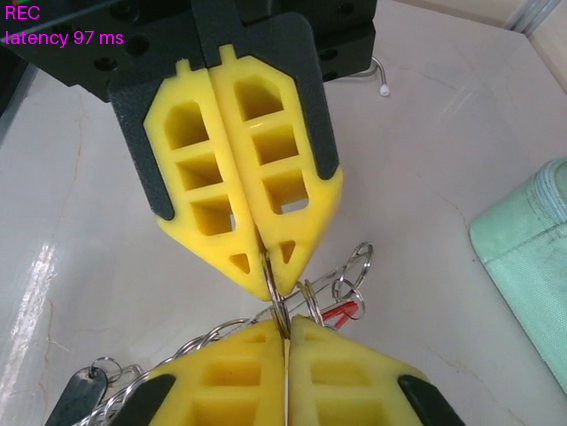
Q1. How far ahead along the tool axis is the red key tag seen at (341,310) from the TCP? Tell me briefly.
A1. About 133 mm, forward only.

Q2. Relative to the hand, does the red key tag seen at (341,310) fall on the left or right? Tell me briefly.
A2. Going by the photo, right.

